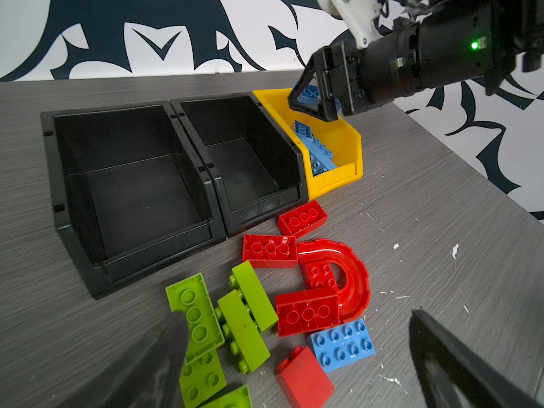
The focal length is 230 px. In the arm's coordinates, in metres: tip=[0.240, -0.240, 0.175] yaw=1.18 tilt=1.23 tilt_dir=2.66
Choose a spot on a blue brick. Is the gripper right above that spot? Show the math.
Blue brick: at (342, 344)
Going straight down, the gripper lands at: (249, 381)
Error right in the picture ≈ 0.090 m
Error up in the picture ≈ 0.027 m
Picture right, in the arm's axes = (cos(yaw), sin(yaw)) = (cos(1.18), sin(1.18)) = (0.381, 0.925)
Picture up, in the arm's axes = (-sin(yaw), cos(yaw)) = (-0.925, 0.381)
Move = error right * picture right + error up * picture up = 0.090 * (0.381, 0.925) + 0.027 * (-0.925, 0.381) = (0.009, 0.094) m
Target = tip + move = (0.240, -0.240) + (0.009, 0.094) = (0.249, -0.146) m
Length of the move = sqrt(0.009^2 + 0.094^2) = 0.094 m
Lined up (within 0.02 m)? 0.094 >= 0.02, so no
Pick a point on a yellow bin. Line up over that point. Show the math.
Yellow bin: at (336, 133)
Going straight down, the gripper lands at: (249, 381)
Error right in the picture ≈ 0.100 m
Error up in the picture ≈ 0.313 m
Picture right, in the arm's axes = (cos(yaw), sin(yaw)) = (cos(1.18), sin(1.18)) = (0.381, 0.925)
Picture up, in the arm's axes = (-sin(yaw), cos(yaw)) = (-0.925, 0.381)
Move = error right * picture right + error up * picture up = 0.100 * (0.381, 0.925) + 0.313 * (-0.925, 0.381) = (-0.251, 0.212) m
Target = tip + move = (0.240, -0.240) + (-0.251, 0.212) = (-0.011, -0.028) m
Length of the move = sqrt((-0.251)^2 + 0.212^2) = 0.329 m
Lined up to begin with (within 0.02 m)? 0.329 >= 0.02, so no
